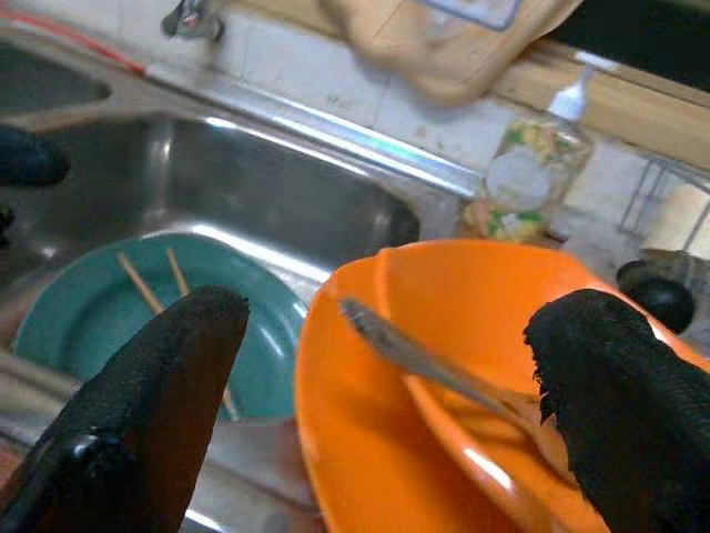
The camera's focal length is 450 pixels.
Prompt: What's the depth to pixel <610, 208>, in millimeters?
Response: about 538 mm

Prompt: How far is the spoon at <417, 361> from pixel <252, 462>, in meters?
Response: about 0.081 m

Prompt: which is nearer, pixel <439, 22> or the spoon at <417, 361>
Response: the spoon at <417, 361>

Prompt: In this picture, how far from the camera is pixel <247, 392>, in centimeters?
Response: about 36.1 cm

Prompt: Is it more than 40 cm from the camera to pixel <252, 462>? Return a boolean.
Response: false

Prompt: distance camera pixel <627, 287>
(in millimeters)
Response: about 349 mm

